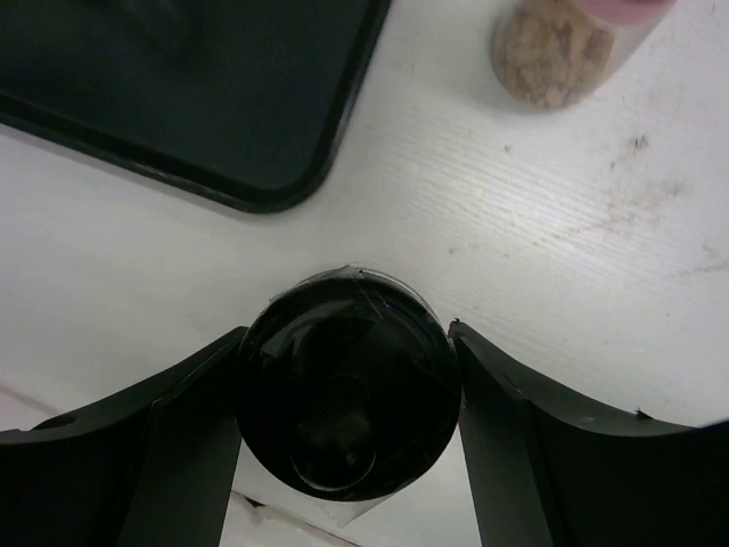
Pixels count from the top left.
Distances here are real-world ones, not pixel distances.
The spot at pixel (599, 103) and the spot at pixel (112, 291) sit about 11.4 in from each other.
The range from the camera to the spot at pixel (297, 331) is 4.5 in.
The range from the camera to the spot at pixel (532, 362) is 9.8 in.
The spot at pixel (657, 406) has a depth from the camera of 9.7 in.
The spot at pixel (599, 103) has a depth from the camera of 9.5 in.
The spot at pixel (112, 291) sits 10.0 in from the camera.
